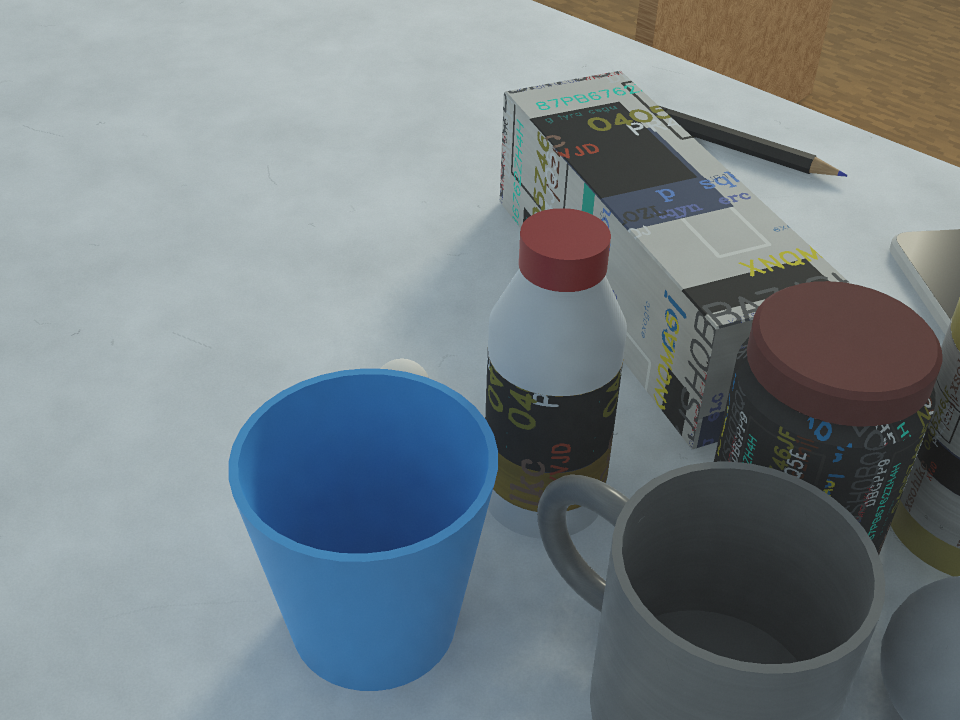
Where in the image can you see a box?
(662, 231)

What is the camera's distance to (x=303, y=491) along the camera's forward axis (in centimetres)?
40.4

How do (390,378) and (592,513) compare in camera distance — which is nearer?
(390,378)

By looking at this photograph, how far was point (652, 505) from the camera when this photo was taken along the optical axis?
1.210ft

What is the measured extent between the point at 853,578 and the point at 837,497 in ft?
0.129

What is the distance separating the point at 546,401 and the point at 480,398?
0.109 meters

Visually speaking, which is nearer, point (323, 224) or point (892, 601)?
point (892, 601)

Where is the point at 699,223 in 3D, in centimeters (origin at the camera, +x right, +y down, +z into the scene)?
(9.4, -5.8, 49.5)

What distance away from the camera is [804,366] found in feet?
1.224

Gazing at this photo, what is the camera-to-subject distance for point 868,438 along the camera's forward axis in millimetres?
374

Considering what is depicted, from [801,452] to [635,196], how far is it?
16.9 centimetres

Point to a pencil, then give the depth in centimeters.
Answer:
[753,145], 66.1 centimeters

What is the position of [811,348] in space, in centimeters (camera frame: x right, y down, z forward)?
(10.8, -0.4, 38.0)

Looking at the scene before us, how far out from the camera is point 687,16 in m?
1.804

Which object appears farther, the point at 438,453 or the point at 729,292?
the point at 729,292

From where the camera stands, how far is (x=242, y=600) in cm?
42.2

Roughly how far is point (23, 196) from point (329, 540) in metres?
0.312

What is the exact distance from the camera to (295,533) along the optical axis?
406 mm

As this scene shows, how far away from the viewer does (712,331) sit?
1.461 ft
